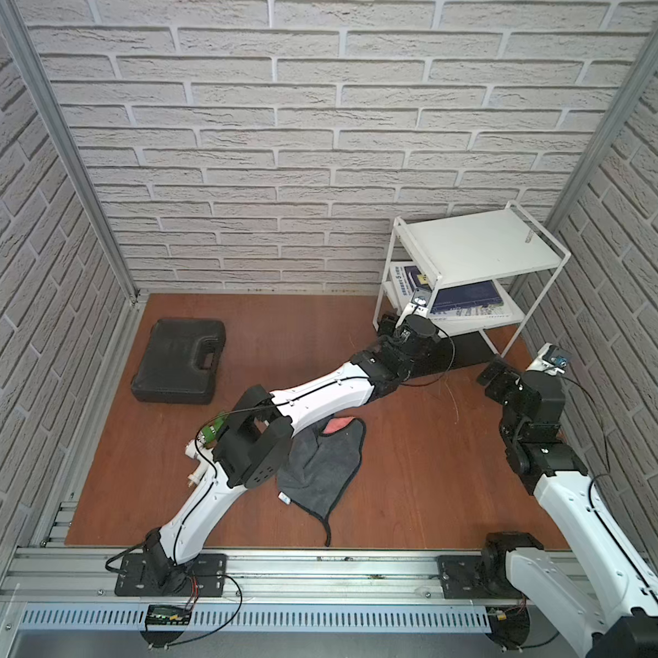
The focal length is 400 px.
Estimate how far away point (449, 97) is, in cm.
83.4
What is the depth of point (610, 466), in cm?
87.0
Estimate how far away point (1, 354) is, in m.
0.724
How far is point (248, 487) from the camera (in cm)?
56.5
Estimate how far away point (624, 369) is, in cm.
83.1
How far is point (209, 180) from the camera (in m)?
0.976
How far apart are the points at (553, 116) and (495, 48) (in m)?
0.212
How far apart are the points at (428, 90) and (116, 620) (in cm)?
117.6
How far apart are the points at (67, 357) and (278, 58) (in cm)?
79.8
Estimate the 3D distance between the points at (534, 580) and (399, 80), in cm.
91.2
